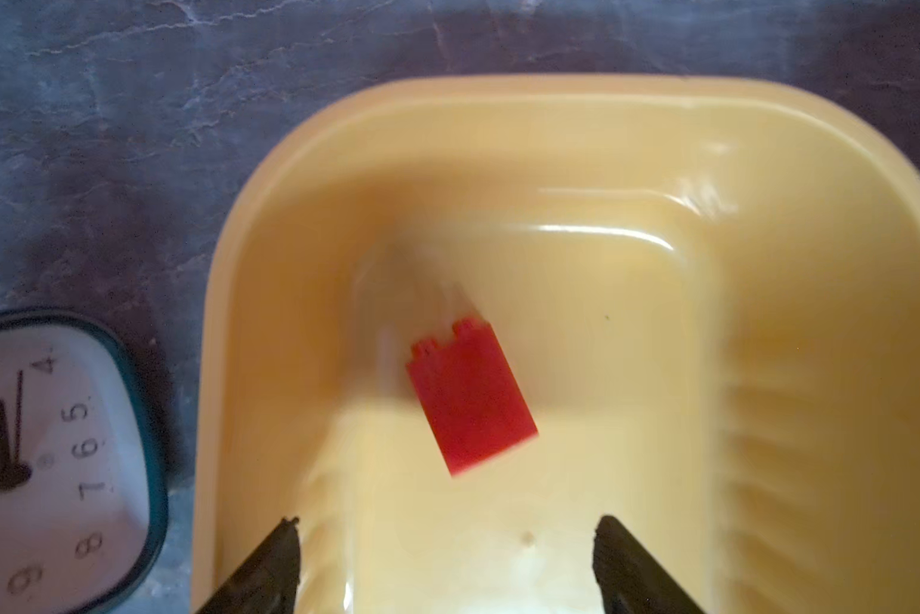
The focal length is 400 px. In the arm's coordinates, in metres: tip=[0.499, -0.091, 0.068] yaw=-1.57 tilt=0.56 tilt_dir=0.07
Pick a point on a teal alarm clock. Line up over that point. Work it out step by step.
Teal alarm clock: pixel (24, 482)
Where the gripper would land: (450, 477)
Offset right in the image ~ -0.115 m
Offset up in the image ~ 0.009 m
Image right, in the arm's axes = (cos(yaw), sin(yaw)) = (cos(-1.57), sin(-1.57)) = (0.001, -1.000)
Image up, in the arm's axes = (-sin(yaw), cos(yaw)) = (1.000, 0.001)
Move = offset right * image right + offset up * image up = -0.115 * (0.001, -1.000) + 0.009 * (1.000, 0.001) = (0.009, 0.115) m
New position = tip + move = (0.499, -0.091) + (0.009, 0.115) = (0.508, 0.024) m
Distance to move = sqrt(0.009**2 + 0.115**2) = 0.115 m
Already lined up (within 0.02 m)? 0.115 >= 0.02, so no
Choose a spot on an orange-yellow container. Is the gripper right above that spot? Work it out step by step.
Orange-yellow container: pixel (700, 248)
Where the gripper would land: (450, 477)
Offset right in the image ~ 0.088 m
Offset up in the image ~ 0.074 m
Image right, in the arm's axes = (cos(yaw), sin(yaw)) = (cos(-1.57), sin(-1.57)) = (0.001, -1.000)
Image up, in the arm's axes = (-sin(yaw), cos(yaw)) = (1.000, 0.001)
Move = offset right * image right + offset up * image up = 0.088 * (0.001, -1.000) + 0.074 * (1.000, 0.001) = (0.074, -0.088) m
New position = tip + move = (0.499, -0.091) + (0.074, -0.088) = (0.573, -0.179) m
Distance to move = sqrt(0.074**2 + (-0.088)**2) = 0.115 m
Lined up (within 0.02 m)? 0.115 >= 0.02, so no
